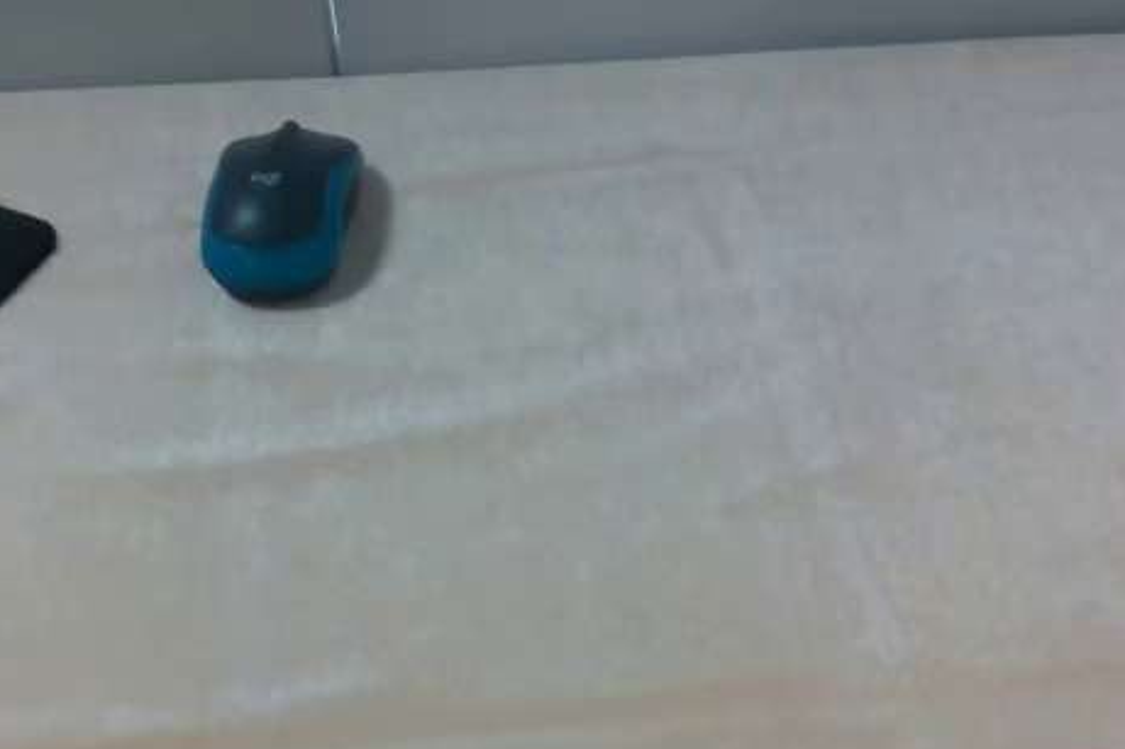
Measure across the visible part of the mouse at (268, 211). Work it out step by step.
Actual size ≈ 5.5 cm
Edge pixels: (207, 194), (346, 233)
Apparent size = √((346 − 207)² + (233 − 194)²) = 144 px
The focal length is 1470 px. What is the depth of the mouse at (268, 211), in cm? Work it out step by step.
Distance = focal length × actual size / apparent size = 1470 × 5.5 / 144 = 56.1 cm
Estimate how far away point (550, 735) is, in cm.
42.3
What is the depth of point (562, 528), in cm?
47.6
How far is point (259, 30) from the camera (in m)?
0.663
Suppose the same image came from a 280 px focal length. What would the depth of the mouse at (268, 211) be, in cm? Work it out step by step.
Distance = focal length × actual size / apparent size = 280 × 5.5 / 144 = 10.7 cm
